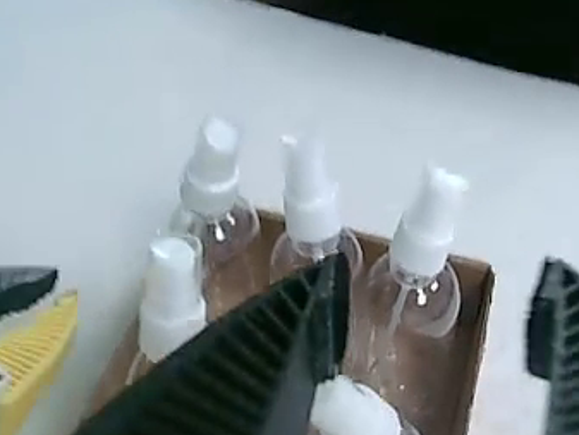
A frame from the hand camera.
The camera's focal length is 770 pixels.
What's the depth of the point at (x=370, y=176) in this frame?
The depth is 46.9 centimeters.

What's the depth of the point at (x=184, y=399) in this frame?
The depth is 10.0 centimeters.

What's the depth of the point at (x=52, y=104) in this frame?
The depth is 52.7 centimeters.

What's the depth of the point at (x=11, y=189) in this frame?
The depth is 48.5 centimeters.

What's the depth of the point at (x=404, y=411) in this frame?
The depth is 37.2 centimeters.

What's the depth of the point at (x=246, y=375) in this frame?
The depth is 10.4 centimeters.

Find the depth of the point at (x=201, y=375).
Estimated at 10.4 centimeters.

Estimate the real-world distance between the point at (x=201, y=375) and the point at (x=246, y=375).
The distance is about 0.6 centimeters.

